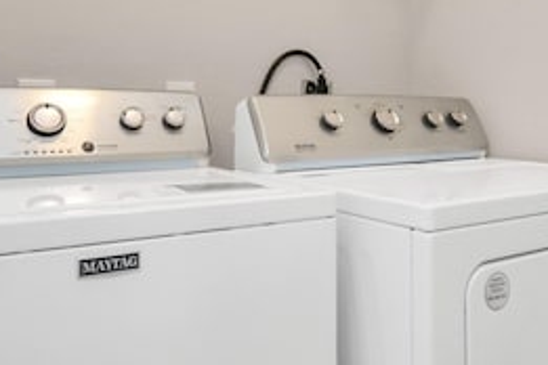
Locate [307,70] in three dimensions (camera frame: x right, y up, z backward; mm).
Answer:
(103, 336, -1764)

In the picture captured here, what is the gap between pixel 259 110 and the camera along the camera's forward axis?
1325mm

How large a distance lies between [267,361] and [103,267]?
265 millimetres

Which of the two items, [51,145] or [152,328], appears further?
[51,145]

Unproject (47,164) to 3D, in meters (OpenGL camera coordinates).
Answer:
(-0.41, 0.04, -1.17)

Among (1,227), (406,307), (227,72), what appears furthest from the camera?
(227,72)

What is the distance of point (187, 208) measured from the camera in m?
0.81

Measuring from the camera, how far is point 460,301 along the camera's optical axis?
88cm

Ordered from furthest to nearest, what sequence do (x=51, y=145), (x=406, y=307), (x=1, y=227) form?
1. (x=51, y=145)
2. (x=406, y=307)
3. (x=1, y=227)

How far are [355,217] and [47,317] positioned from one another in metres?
0.45

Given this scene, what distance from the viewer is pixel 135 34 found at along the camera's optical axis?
1.50 metres

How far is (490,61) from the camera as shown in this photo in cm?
164

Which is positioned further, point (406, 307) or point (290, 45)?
point (290, 45)

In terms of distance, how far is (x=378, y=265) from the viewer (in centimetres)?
93

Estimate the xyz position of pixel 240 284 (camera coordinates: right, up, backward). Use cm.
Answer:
(-4, -13, -84)

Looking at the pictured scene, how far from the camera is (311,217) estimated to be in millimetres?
898

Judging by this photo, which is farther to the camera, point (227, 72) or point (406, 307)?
point (227, 72)

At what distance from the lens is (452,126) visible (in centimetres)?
160

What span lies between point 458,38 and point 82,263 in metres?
1.36

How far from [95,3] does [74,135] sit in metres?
0.42

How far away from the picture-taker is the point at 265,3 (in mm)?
1670

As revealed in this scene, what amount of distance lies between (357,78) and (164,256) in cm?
121

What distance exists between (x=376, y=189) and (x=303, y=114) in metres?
0.39
